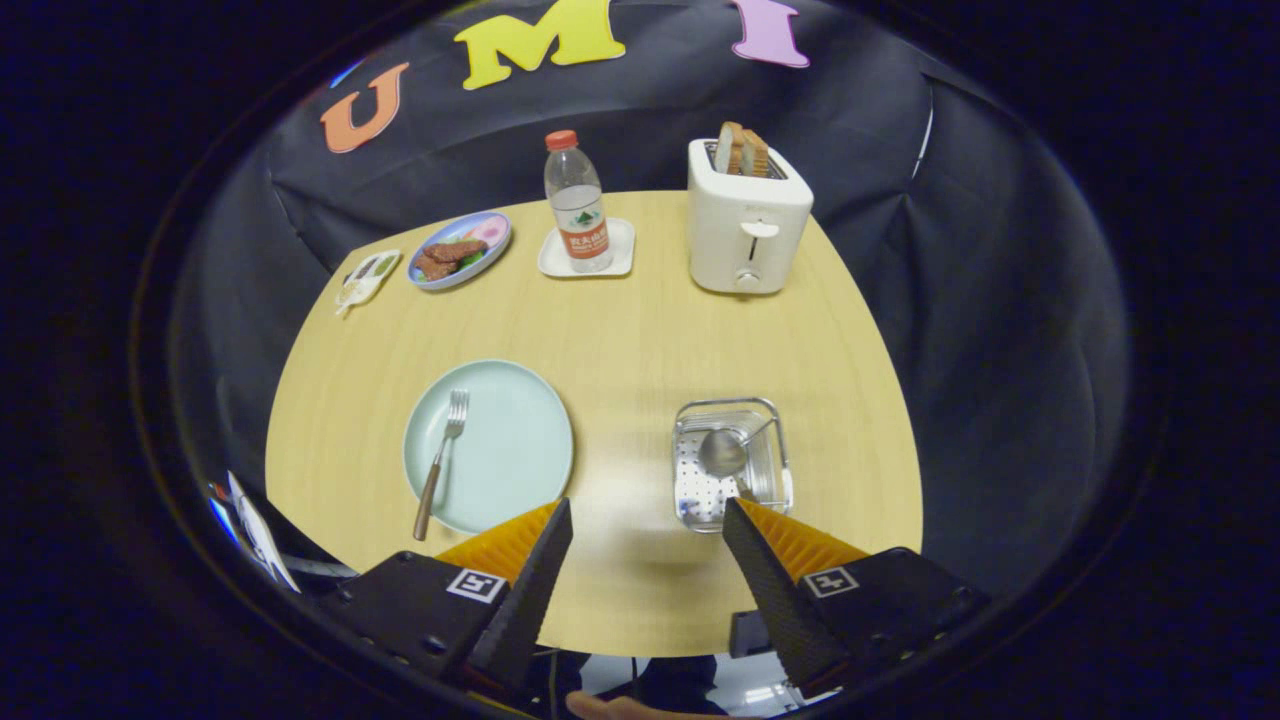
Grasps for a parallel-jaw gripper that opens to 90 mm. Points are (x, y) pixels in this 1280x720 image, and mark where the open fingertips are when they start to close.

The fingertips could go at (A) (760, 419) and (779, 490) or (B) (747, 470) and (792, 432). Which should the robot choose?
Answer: B

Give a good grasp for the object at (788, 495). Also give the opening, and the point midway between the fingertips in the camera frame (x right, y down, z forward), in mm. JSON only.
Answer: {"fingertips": [[743, 475], [792, 417]], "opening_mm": 68, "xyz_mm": [93, 69, 229]}

